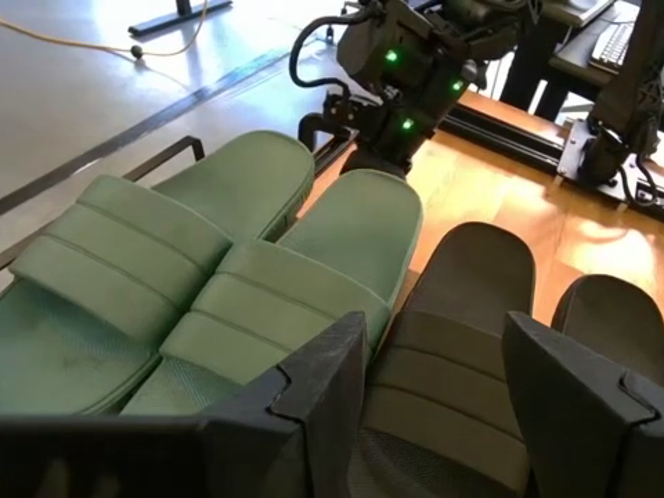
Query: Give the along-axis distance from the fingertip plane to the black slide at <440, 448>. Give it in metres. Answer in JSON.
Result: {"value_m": 0.056}
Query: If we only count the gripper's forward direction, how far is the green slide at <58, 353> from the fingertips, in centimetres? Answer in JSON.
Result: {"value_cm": 7.3}
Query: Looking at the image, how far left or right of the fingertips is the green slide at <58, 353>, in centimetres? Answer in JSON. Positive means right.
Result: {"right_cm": -16.1}
